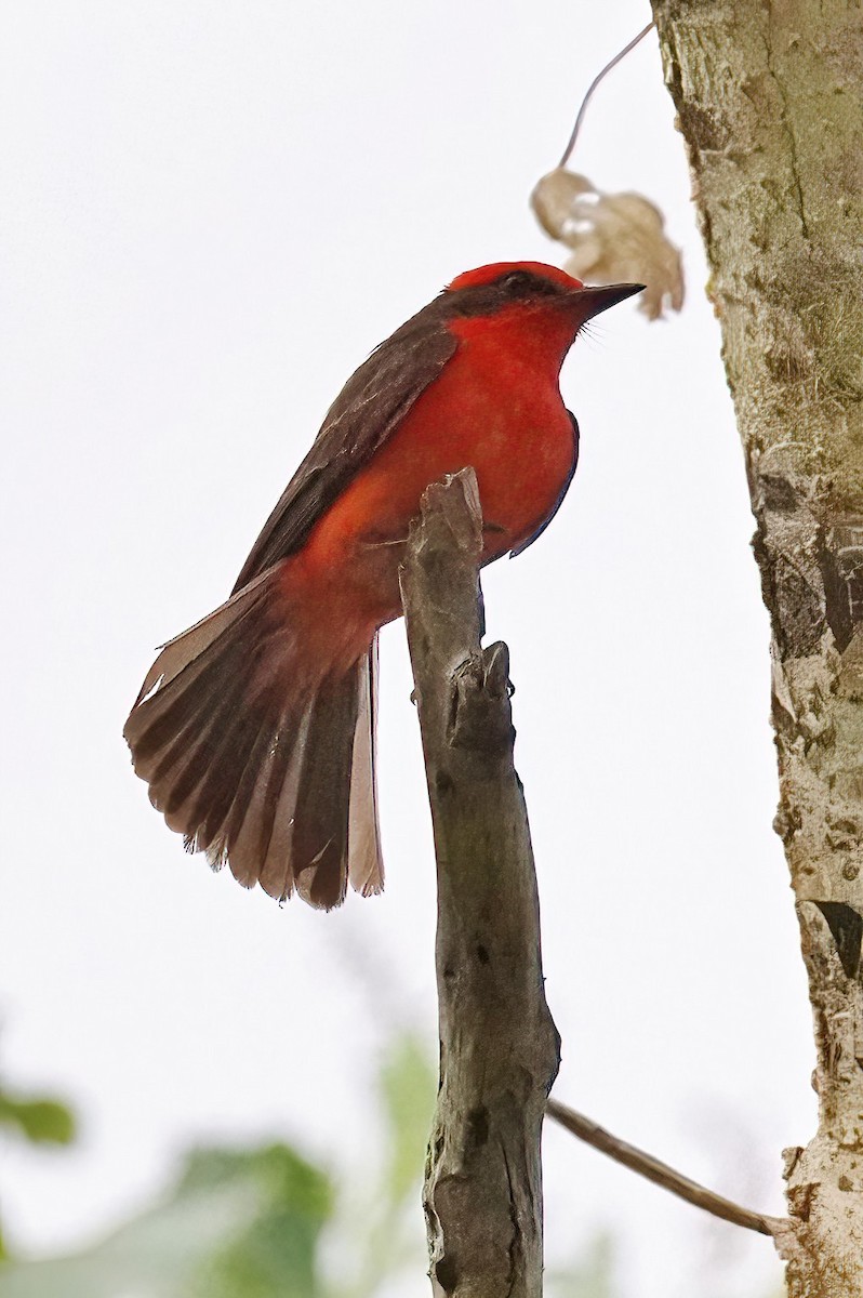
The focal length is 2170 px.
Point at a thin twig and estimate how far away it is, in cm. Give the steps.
Position in the image: (662, 1173)
Endpoints: (545, 1108), (777, 1234)
Span in the image = sqrt((777 - 545)**2 + (1234 - 1108)**2) = 264 px
Physical span ~ 4.5 cm
Distance from the camera = focal length * physical span / span in the image = 2170 * 4.5 / 264 = 37.0 cm
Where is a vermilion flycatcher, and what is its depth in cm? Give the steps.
Position in the image: (336, 579)
Endpoints: (201, 849), (539, 262)
Span in the image = sqrt((539 - 201)**2 + (849 - 262)**2) = 677 px
Physical span ~ 13.4 cm
Distance from the camera = focal length * physical span / span in the image = 2170 * 13.4 / 677 = 43.0 cm
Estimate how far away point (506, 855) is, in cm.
32.9
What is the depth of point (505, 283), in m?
0.443
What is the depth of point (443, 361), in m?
0.421
